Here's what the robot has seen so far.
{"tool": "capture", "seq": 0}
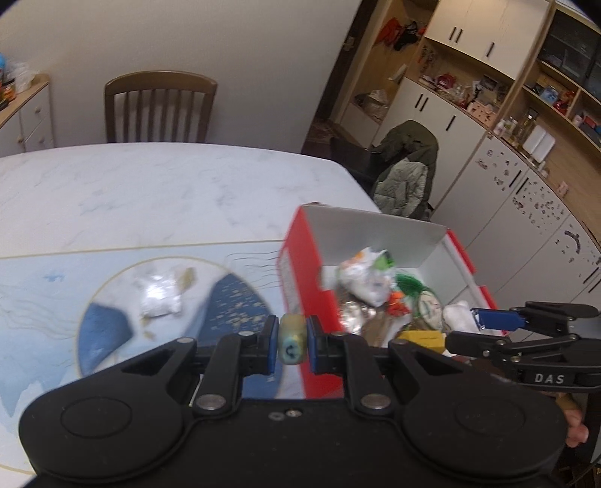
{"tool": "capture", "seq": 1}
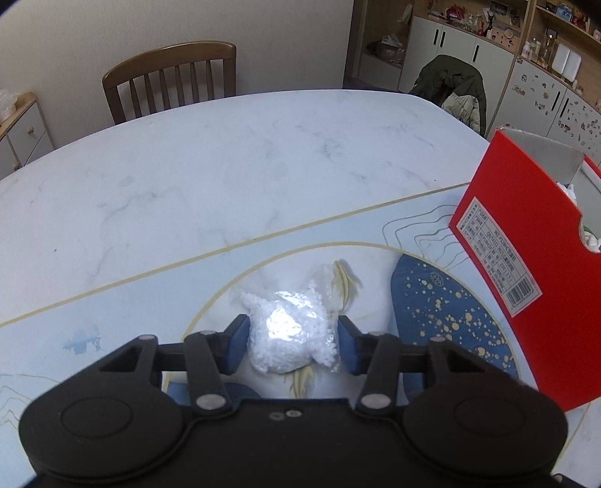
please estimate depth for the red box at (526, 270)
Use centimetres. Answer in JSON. {"estimate_cm": 15.6}
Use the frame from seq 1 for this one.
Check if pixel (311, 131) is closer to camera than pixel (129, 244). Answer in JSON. {"estimate": false}
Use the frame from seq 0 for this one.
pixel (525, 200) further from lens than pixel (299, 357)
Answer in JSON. {"estimate": true}
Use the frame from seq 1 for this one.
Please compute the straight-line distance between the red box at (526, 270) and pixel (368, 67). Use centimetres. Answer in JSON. {"estimate_cm": 296.7}
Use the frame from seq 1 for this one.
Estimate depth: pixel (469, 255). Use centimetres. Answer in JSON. {"estimate_cm": 21.7}
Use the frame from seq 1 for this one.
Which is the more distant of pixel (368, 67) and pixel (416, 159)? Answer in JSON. {"estimate": "pixel (368, 67)"}
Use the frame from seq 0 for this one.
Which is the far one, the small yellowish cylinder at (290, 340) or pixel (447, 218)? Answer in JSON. {"estimate": "pixel (447, 218)"}
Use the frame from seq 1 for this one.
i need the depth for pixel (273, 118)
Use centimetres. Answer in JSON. {"estimate_cm": 34.2}
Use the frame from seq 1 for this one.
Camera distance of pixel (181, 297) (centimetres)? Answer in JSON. {"estimate_cm": 17.9}
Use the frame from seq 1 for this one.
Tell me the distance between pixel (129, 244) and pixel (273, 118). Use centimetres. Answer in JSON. {"estimate_cm": 24.8}
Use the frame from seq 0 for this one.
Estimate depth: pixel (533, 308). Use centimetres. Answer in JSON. {"estimate_cm": 19.1}
